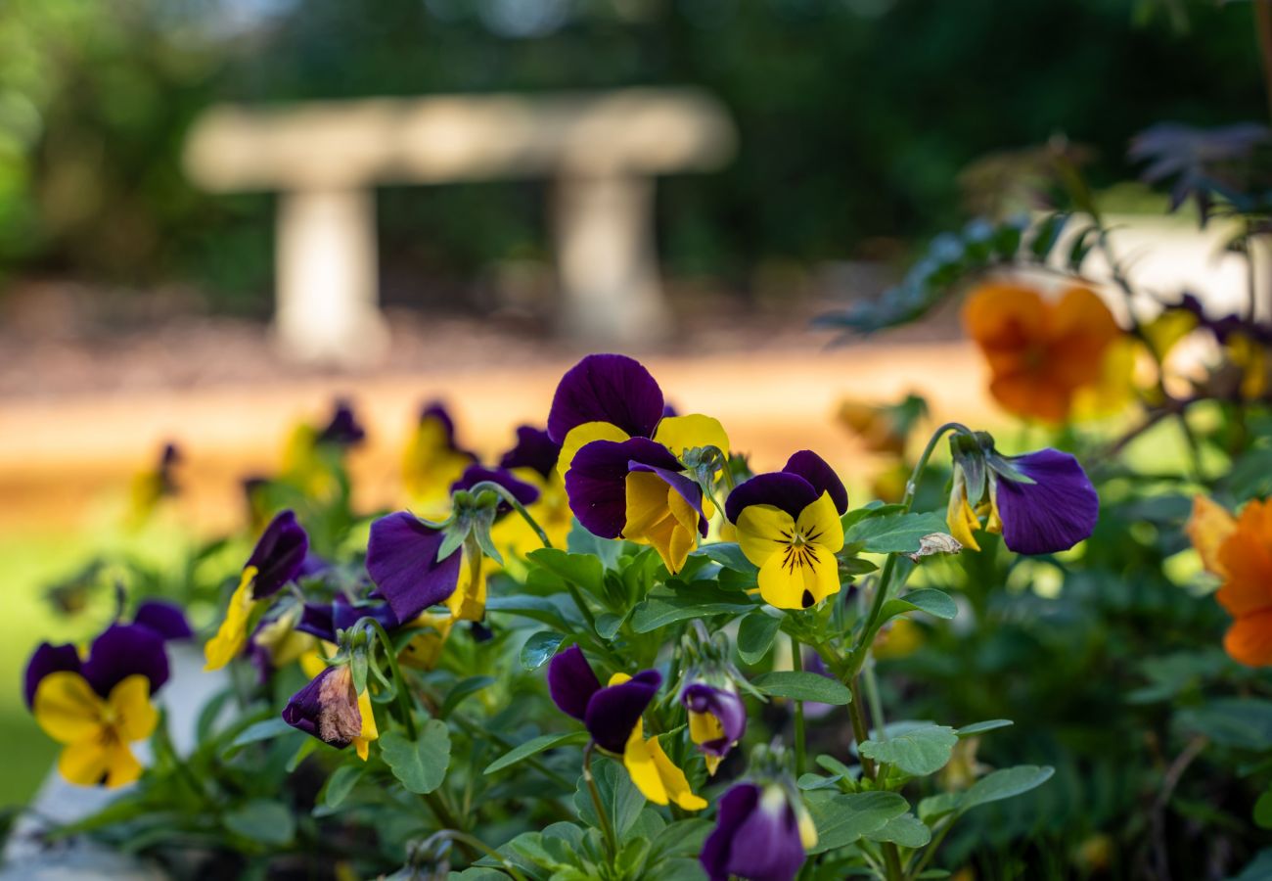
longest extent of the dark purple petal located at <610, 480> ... 2.2 centimetres.
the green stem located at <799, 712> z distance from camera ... 46.5 centimetres.
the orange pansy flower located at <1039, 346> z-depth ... 65.0 centimetres.
